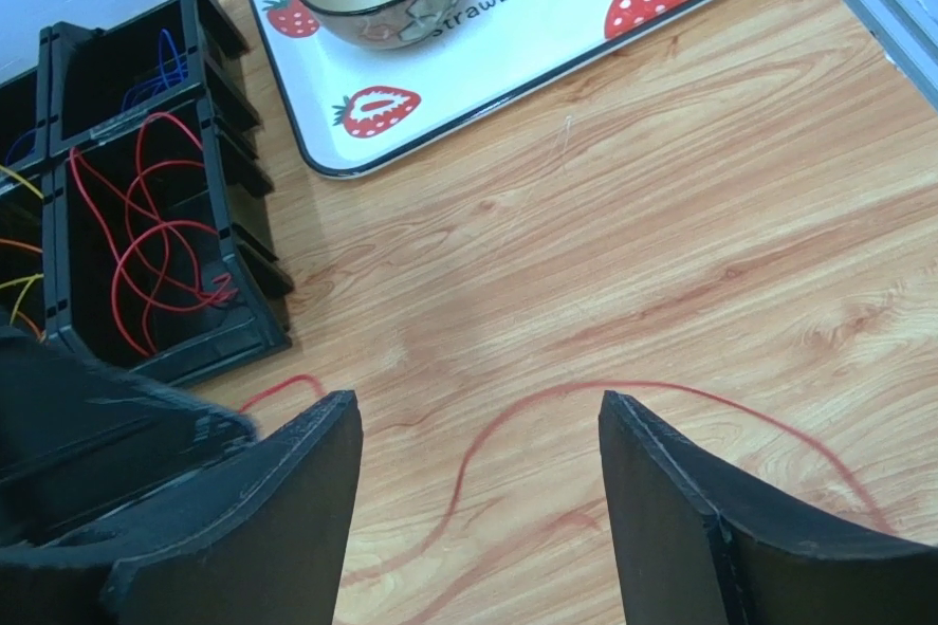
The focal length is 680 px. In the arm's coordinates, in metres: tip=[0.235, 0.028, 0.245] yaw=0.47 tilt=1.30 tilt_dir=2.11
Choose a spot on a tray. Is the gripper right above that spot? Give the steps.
Tray: pixel (556, 10)
Going straight down, the gripper lands at: (599, 536)
Offset right in the picture: about -0.003 m
Offset up in the picture: about 0.364 m
Picture right, in the arm's axes = (cos(yaw), sin(yaw)) = (cos(0.47), sin(0.47)) = (0.892, 0.453)
Picture up, in the arm's axes = (-sin(yaw), cos(yaw)) = (-0.453, 0.892)
Move = offset right * picture right + offset up * picture up = -0.003 * (0.892, 0.453) + 0.364 * (-0.453, 0.892) = (-0.168, 0.323) m
Goal = tip + move = (0.235, 0.028) + (-0.168, 0.323) = (0.067, 0.351) m
Length of the move = sqrt((-0.168)^2 + 0.323^2) = 0.364 m
Lined up (within 0.02 m)? 0.364 >= 0.02, so no
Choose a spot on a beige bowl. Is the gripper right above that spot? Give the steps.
Beige bowl: pixel (368, 12)
Going straight down, the gripper lands at: (599, 536)
Offset right in the picture: about -0.117 m
Offset up in the picture: about 0.325 m
Picture right, in the arm's axes = (cos(yaw), sin(yaw)) = (cos(0.47), sin(0.47)) = (0.892, 0.453)
Picture up, in the arm's axes = (-sin(yaw), cos(yaw)) = (-0.453, 0.892)
Move = offset right * picture right + offset up * picture up = -0.117 * (0.892, 0.453) + 0.325 * (-0.453, 0.892) = (-0.252, 0.237) m
Goal = tip + move = (0.235, 0.028) + (-0.252, 0.237) = (-0.017, 0.265) m
Length of the move = sqrt((-0.252)^2 + 0.237^2) = 0.346 m
Lined up (within 0.02 m)? 0.346 >= 0.02, so no
